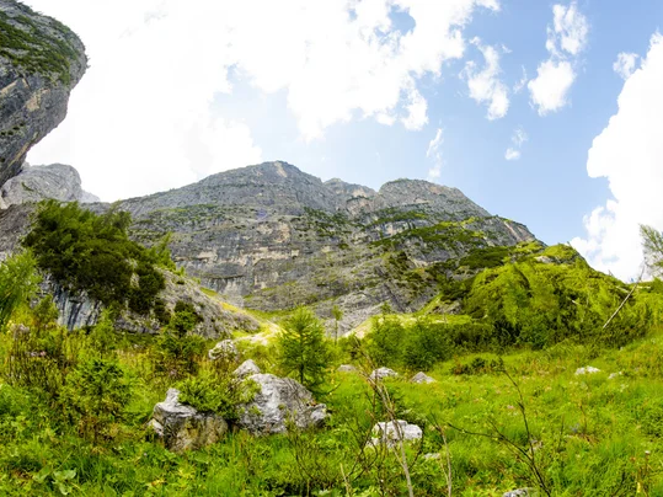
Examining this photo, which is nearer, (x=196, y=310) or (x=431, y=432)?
(x=431, y=432)

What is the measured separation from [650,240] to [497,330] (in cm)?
741

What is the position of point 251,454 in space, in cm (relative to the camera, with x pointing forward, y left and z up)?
(506, 111, -283)

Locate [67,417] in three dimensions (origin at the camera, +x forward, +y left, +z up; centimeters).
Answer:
(492, 359, -229)

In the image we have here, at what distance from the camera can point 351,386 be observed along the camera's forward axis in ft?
32.7

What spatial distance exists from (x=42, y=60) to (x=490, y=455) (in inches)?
3218

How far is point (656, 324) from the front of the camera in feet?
44.1

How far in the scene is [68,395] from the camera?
16.3 feet

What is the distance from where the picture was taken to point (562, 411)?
7327mm

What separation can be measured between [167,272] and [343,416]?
3470cm

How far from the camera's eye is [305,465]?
440 centimetres

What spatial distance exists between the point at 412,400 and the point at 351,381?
282 centimetres

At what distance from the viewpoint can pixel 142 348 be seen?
46.6 ft

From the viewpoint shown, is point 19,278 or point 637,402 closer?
point 637,402

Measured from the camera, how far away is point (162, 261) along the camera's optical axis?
43241mm

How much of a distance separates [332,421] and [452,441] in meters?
2.07

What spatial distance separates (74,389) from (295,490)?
10.8 ft

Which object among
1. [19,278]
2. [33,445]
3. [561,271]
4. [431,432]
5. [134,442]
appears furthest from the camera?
[561,271]

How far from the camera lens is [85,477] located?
423cm

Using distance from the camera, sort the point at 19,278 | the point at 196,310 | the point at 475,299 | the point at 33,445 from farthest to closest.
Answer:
the point at 196,310, the point at 475,299, the point at 19,278, the point at 33,445

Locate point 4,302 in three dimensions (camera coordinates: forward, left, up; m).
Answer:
(9.66, 8.77, -1.43)

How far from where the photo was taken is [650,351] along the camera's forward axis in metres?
10.9

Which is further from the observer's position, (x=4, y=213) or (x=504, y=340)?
(x=4, y=213)
